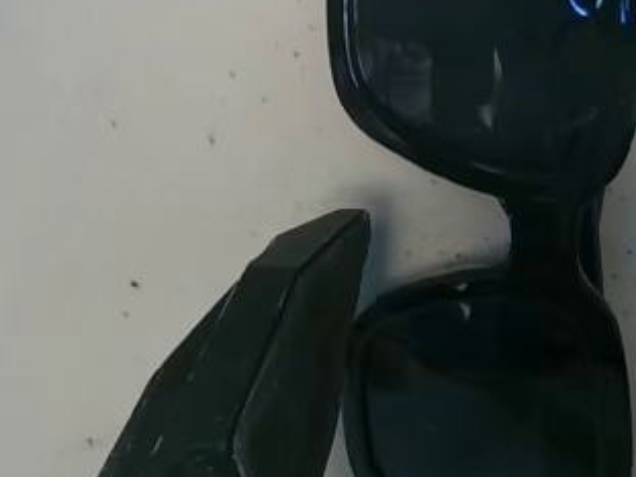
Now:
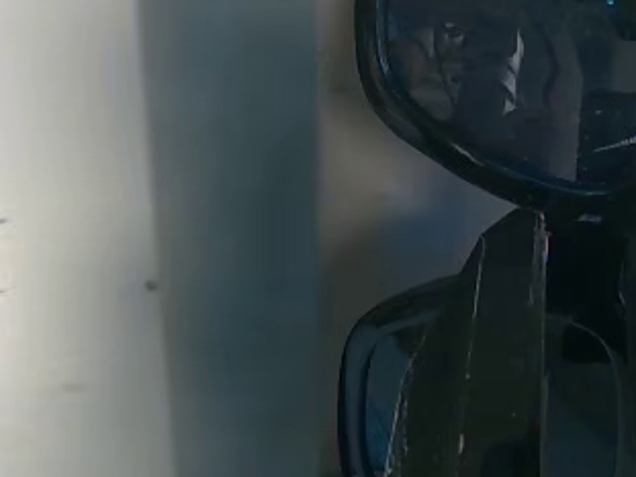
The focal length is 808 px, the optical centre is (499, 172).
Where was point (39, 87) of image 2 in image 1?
out of view
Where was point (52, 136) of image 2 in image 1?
out of view
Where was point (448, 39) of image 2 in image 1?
moved
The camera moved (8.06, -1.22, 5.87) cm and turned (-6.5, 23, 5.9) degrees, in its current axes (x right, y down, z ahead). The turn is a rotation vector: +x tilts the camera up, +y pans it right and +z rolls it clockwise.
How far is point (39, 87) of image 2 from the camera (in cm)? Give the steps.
Same point in image 1: out of view, so can't triangulate
Depth by eye ≈ 11.7 cm
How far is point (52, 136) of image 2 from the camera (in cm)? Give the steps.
Same point in image 1: out of view, so can't triangulate
Depth by eye ≈ 12.0 cm
